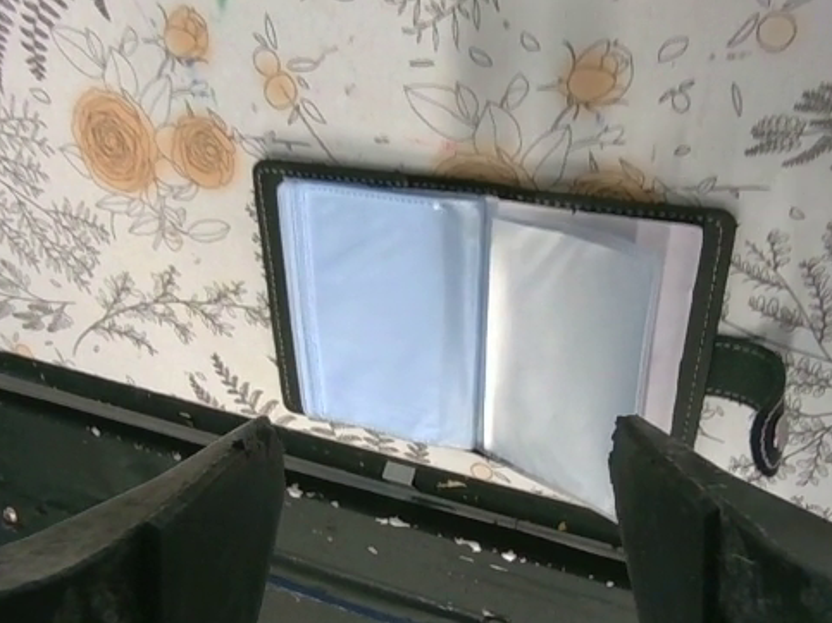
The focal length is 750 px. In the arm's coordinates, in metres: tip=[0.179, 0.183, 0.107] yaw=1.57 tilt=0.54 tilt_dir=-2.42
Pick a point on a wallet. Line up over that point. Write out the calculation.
Wallet: at (495, 312)
Going straight down, the gripper lands at: (561, 269)
Offset right in the image ≈ -0.023 m
Offset up in the image ≈ -0.021 m
Image right, in the arm's axes = (cos(yaw), sin(yaw)) = (cos(1.57), sin(1.57)) = (0.001, 1.000)
Image up, in the arm's axes = (-sin(yaw), cos(yaw)) = (-1.000, 0.001)
Move = offset right × image right + offset up × image up = -0.023 × (0.001, 1.000) + (-0.021) × (-1.000, 0.001) = (0.021, -0.023) m
Target = tip + move = (0.179, 0.183) + (0.021, -0.023) = (0.200, 0.160) m
Length of the move = √(0.021² + (-0.023)²) = 0.031 m
Lined up before moving (within 0.02 m)? 0.031 ≥ 0.02, so no
